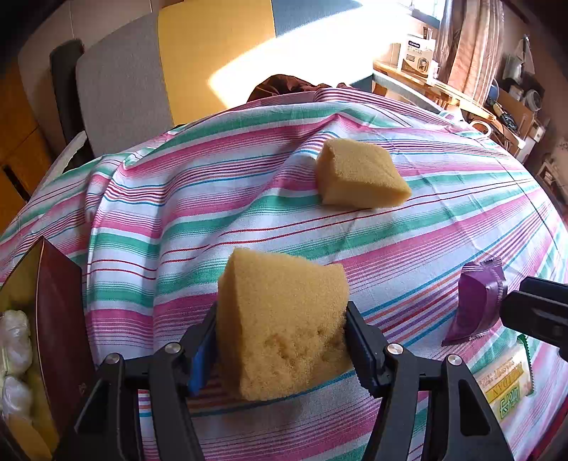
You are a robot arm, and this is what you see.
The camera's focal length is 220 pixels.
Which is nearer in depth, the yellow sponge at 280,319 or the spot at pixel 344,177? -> the yellow sponge at 280,319
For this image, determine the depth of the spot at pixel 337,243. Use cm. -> 15.1 cm
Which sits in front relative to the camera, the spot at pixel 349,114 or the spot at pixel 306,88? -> the spot at pixel 349,114
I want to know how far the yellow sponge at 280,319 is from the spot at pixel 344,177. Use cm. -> 10.7 cm
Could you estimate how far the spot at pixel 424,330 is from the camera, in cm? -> 11.4 cm
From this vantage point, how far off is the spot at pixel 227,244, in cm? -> 13.8 cm
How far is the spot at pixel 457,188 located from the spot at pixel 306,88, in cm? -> 37.2 cm
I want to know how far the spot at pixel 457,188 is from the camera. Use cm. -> 19.5 cm
